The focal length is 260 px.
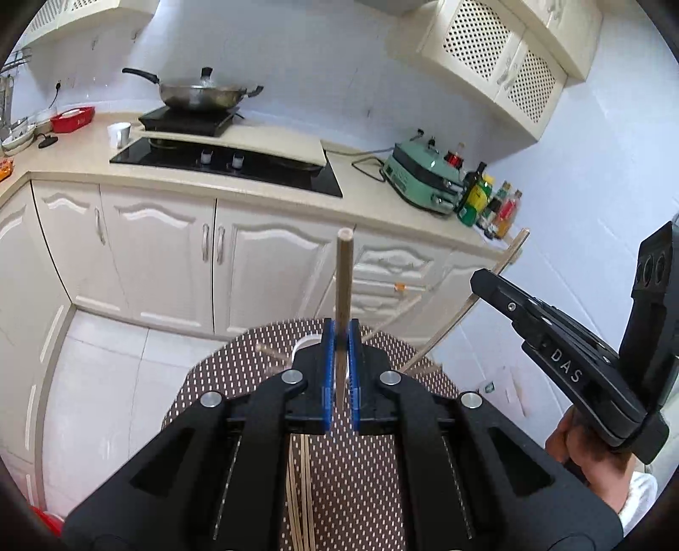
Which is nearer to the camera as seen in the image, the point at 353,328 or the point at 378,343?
the point at 353,328

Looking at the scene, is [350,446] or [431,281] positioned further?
[431,281]

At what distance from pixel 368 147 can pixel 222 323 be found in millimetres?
1000

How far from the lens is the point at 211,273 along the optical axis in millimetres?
768

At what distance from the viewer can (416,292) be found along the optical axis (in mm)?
1008

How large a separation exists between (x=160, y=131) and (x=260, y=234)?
45.0cm

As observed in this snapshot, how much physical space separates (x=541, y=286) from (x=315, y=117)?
1.200m

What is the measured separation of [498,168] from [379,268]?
90.5 centimetres

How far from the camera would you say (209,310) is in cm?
88.5

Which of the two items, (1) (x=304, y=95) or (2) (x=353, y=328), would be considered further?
(1) (x=304, y=95)

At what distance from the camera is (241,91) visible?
640 millimetres

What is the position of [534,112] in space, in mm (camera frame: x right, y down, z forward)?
(856, -660, 780)

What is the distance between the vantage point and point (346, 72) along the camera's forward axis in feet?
2.907

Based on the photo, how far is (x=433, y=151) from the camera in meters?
0.905

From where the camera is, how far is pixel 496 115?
1.025 metres

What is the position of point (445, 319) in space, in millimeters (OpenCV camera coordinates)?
(521, 291, 1215)

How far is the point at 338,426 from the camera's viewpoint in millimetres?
345
